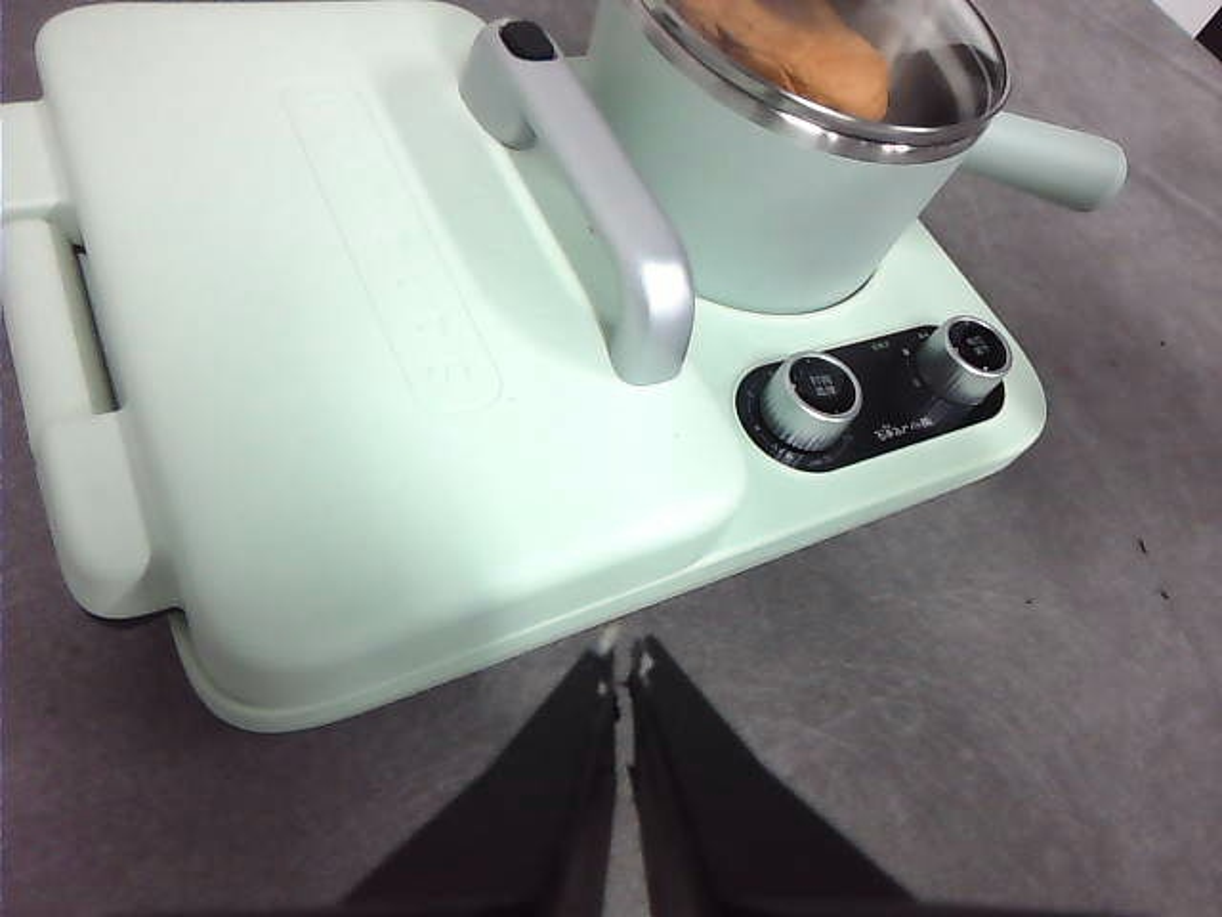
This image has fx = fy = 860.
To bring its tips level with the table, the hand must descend 18.0 centimeters.
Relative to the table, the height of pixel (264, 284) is 8.6 centimeters.
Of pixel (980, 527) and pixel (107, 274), pixel (980, 527) is lower.
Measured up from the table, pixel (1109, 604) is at 0.0 centimeters.
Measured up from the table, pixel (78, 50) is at 8.6 centimeters.
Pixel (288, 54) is 8.7 centimeters above the table.
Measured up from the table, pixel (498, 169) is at 8.7 centimeters.
